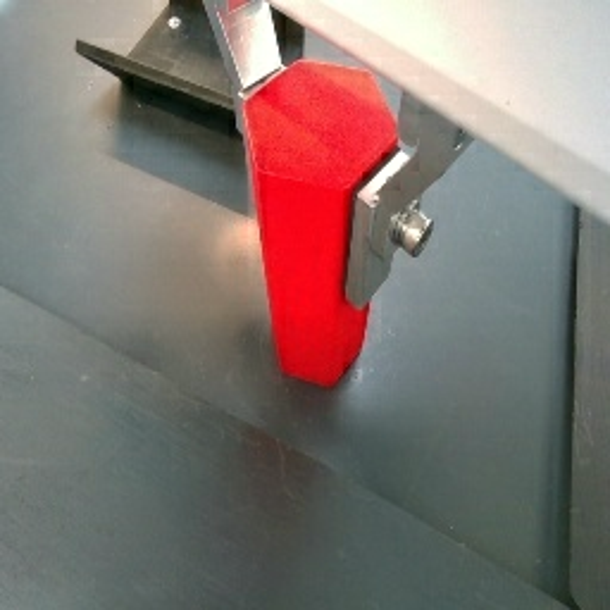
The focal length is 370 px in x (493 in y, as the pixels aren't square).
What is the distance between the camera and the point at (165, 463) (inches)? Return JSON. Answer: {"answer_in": 5.5}
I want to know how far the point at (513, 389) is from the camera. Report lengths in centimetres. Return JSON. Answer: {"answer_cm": 19.2}
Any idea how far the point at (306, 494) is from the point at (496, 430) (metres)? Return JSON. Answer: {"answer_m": 0.102}
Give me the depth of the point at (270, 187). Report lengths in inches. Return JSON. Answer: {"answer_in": 4.3}
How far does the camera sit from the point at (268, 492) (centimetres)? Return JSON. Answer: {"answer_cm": 14.4}
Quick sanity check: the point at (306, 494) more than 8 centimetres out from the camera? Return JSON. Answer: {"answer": true}
